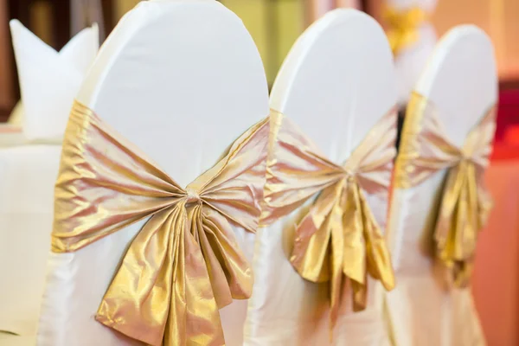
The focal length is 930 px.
[request] How far is the white folded napkin at (49, 79) to pixel (348, 41)?
a. 0.79 metres
b. 0.26 metres
c. 0.38 metres
d. 0.55 metres
[reply] d.
[request] Taking 1 metre as the threshold, is pixel (348, 41) beyond it from the camera?
a. No
b. Yes
[reply] b.
[request] Note to self: check how much farther pixel (452, 61) is from the camera than pixel (233, 274).
a. 1.12 metres
b. 0.53 metres
c. 2.40 metres
[reply] b.
[request] Along the viewing direction, how far away is the white folded napkin at (49, 79)?
a. 3.42 metres
b. 1.20 metres
c. 2.41 metres
d. 1.70 metres
[reply] d.
[request] How far is pixel (233, 274) located from pixel (452, 61)?
a. 1.55 metres
b. 0.80 metres
c. 3.04 metres
[reply] b.
[request] How far from the camera would you say pixel (451, 53) is?
a. 1.96 metres
b. 0.20 metres
c. 0.92 metres
d. 0.43 metres
[reply] a.
